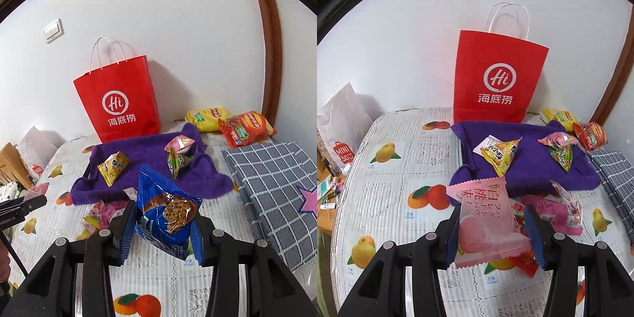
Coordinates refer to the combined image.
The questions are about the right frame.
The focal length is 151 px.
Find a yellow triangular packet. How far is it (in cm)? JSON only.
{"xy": [501, 152], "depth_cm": 30.9}
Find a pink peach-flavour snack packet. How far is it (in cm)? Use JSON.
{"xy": [488, 219], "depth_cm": 10.0}
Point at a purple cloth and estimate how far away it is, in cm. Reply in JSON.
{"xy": [529, 161], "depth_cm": 36.7}
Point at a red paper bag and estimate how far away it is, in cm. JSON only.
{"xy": [499, 78], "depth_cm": 33.5}
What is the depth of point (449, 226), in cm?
8.7
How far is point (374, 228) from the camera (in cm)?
18.9
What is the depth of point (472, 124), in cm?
37.9
